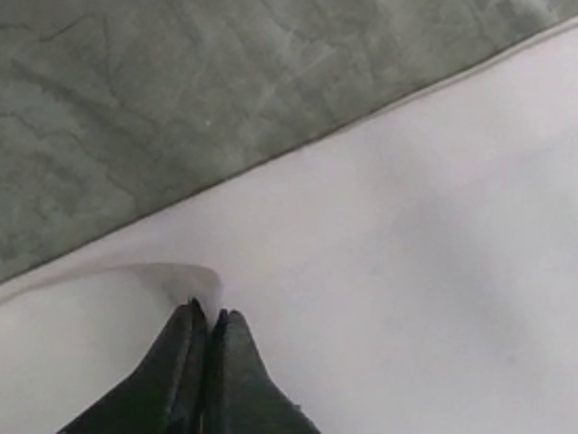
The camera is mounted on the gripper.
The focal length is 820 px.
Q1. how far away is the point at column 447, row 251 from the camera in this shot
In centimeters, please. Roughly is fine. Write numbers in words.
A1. Twenty centimetres.

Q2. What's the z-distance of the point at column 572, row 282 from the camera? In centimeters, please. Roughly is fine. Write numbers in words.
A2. Twenty-two centimetres.

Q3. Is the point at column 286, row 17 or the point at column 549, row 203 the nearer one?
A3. The point at column 286, row 17.

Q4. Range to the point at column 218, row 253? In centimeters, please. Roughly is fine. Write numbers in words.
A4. Eighteen centimetres.

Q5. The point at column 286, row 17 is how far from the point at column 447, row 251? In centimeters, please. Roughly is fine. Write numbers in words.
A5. Seven centimetres.

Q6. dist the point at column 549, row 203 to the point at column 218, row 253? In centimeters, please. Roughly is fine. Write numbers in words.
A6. Nine centimetres.

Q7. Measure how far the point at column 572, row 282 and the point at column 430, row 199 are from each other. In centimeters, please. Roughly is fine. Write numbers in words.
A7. Five centimetres.

